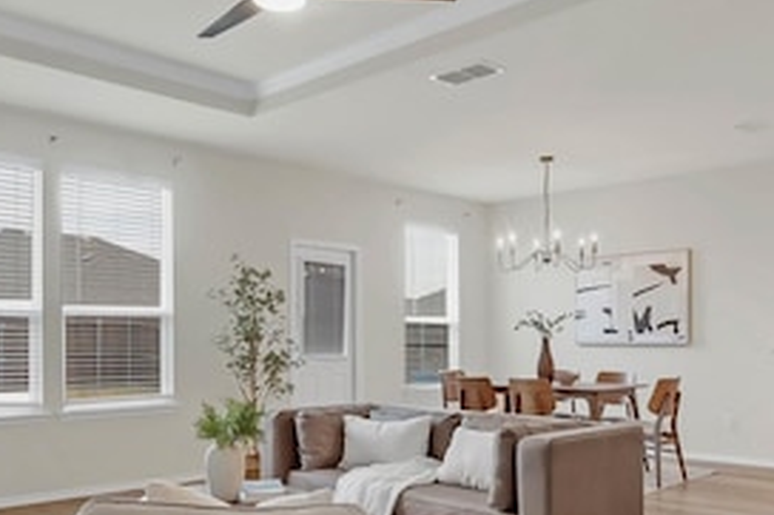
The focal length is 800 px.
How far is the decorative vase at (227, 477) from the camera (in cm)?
372.5
